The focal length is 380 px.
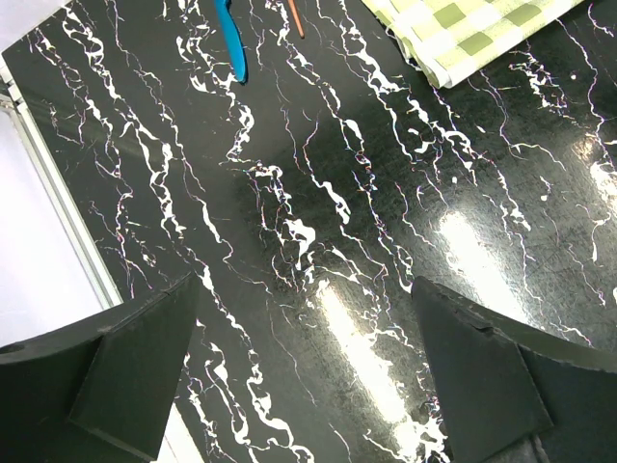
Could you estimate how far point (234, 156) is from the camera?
440 mm

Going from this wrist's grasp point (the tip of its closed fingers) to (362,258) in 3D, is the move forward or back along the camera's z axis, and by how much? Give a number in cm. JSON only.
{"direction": "forward", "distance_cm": 26.4}

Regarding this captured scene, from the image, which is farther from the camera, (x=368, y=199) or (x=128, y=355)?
(x=368, y=199)

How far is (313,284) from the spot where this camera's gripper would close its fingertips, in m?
0.275

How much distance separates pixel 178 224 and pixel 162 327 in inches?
14.17

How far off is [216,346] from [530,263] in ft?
1.170

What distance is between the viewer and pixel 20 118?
1.639 feet

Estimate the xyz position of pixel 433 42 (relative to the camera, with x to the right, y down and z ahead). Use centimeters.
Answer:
(12.8, -19.9, 38.5)

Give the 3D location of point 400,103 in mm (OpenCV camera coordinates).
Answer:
(99, -143, 408)

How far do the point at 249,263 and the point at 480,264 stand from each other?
253 mm

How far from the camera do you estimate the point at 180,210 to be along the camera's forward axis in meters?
0.451

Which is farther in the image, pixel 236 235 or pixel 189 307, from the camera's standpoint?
pixel 236 235

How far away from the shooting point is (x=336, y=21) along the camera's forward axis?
42.2cm

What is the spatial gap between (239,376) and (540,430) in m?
0.407

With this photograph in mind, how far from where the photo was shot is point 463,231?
0.396 m

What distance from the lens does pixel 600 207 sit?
0.373 meters

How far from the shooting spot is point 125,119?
0.465m

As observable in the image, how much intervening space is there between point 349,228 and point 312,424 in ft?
0.737

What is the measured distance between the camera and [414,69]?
16.01 inches

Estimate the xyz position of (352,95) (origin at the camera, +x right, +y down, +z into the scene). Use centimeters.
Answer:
(4.7, -15.5, 41.8)

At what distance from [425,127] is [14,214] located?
19.62 inches

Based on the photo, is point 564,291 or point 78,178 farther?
point 78,178

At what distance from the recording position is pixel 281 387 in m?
0.427

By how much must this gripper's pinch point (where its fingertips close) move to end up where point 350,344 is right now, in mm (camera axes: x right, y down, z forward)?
(47, 102, 265)

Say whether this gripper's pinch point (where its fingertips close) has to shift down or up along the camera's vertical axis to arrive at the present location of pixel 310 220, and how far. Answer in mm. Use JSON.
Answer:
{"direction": "up", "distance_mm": 36}

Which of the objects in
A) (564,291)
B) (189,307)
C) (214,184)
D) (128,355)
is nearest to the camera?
(128,355)

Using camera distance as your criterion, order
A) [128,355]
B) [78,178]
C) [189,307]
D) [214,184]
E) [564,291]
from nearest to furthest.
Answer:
[128,355] → [189,307] → [564,291] → [214,184] → [78,178]
